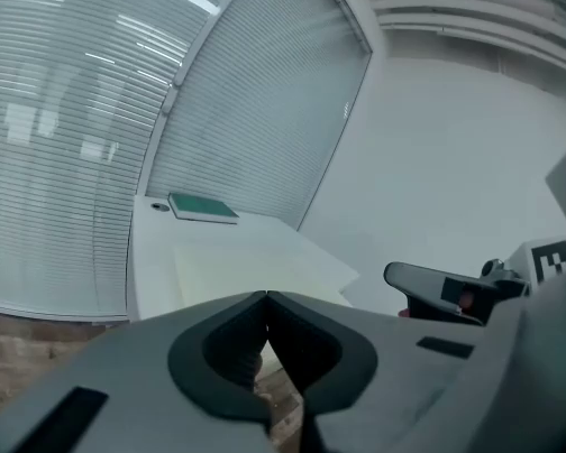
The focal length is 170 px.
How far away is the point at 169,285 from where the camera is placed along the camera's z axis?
26.6 cm

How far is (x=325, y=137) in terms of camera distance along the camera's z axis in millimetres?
1072

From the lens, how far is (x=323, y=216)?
4.137 feet

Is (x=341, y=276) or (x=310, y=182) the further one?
(x=310, y=182)

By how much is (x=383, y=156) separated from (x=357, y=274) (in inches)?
32.06

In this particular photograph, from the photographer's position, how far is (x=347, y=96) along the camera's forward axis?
40.45 inches

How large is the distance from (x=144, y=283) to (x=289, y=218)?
1035 mm

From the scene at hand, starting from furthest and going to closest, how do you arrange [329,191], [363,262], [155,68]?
[329,191], [363,262], [155,68]

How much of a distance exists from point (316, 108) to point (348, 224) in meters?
0.800

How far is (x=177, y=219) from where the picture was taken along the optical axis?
501 millimetres

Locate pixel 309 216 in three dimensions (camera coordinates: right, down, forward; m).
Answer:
(0.208, -0.074, 1.327)

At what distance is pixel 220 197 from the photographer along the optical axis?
2.573 ft

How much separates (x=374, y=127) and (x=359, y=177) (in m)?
0.398

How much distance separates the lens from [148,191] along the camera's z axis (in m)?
0.543

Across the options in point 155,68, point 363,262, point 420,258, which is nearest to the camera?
point 155,68

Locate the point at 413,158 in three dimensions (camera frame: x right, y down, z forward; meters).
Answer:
(0.850, -0.413, 0.901)

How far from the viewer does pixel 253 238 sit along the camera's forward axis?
2.100 ft

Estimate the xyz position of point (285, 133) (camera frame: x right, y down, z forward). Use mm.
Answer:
(22, -511, 854)

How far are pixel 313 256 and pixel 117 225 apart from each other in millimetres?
842

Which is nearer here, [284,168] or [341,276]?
[341,276]

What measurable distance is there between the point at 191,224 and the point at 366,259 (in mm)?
1049

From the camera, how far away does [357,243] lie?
1116mm

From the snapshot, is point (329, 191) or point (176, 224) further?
point (329, 191)
